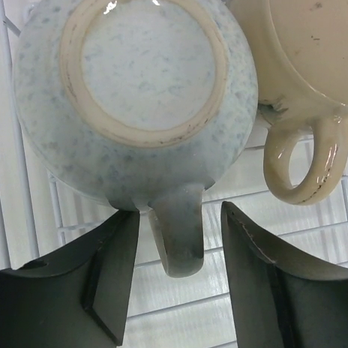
Operator: Which one is farther, camera-wise: the white speckled mug at (136, 90) or the surface at (250, 169)?
Robot: the surface at (250, 169)
Operator: Looking at this photo, what's the depth of the tan mug at (323, 37)?
Robot: 10.8 centimeters
Operator: How far does the white speckled mug at (136, 90) sit from the tan mug at (323, 37)?
Robot: 7.3 centimeters
Operator: From the camera, how far is the surface at (146, 22)?
Robot: 9.9 centimeters
Operator: The surface at (81, 104) is how far from the camera?
Robot: 9.7 centimeters
Operator: How far away from the viewer does the surface at (149, 99) sit?
Robot: 10.0 centimeters
